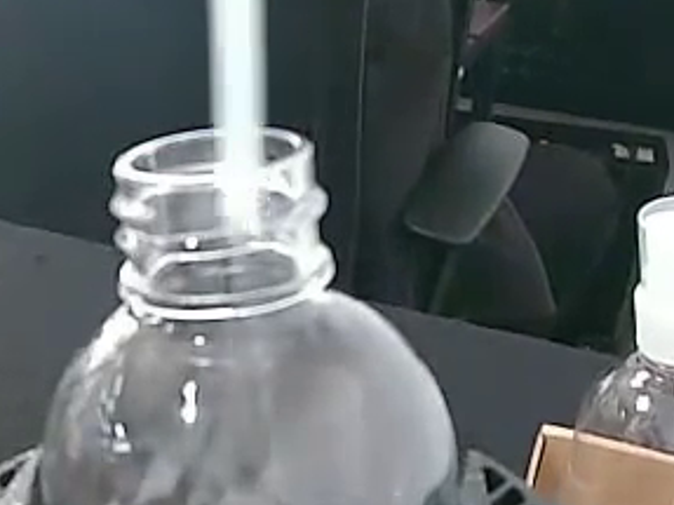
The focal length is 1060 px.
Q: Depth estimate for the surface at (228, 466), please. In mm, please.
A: 126 mm
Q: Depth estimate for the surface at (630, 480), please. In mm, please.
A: 333 mm
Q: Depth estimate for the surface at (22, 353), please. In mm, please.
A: 444 mm
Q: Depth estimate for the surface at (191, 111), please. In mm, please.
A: 773 mm
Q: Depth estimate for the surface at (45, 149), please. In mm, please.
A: 825 mm
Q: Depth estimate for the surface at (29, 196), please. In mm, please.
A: 850 mm
